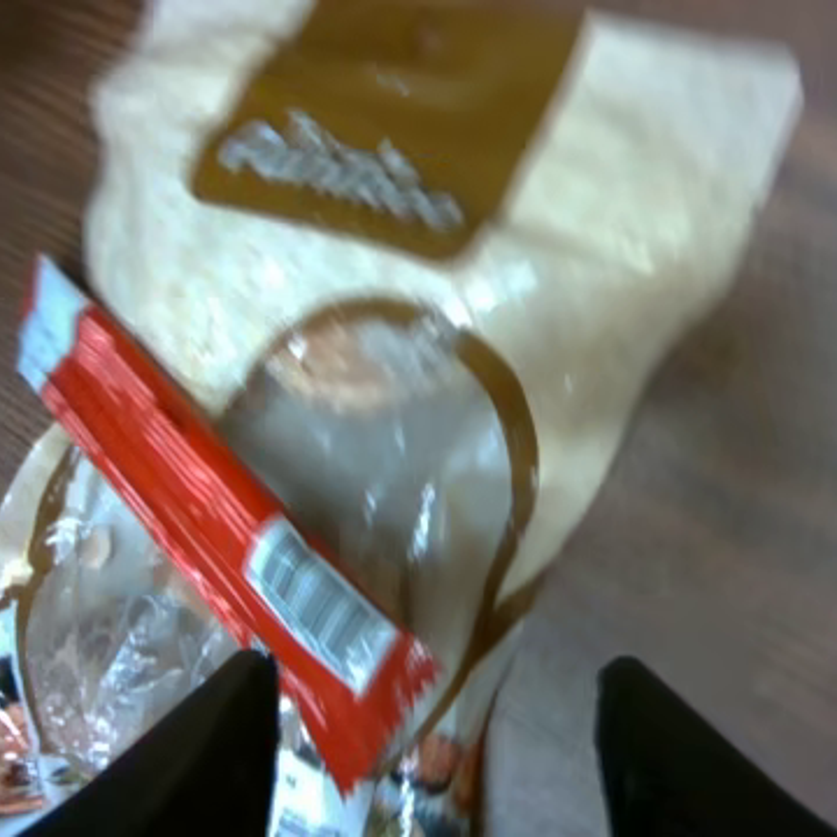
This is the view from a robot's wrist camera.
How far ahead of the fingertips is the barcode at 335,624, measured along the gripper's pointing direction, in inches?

It's 1.3 in.

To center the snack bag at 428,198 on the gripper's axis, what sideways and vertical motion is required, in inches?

You'd move 0.1 in to the left and 1.9 in up.

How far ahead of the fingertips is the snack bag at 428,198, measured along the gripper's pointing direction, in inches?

It's 3.3 in.

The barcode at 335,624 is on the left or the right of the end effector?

Easy: left.

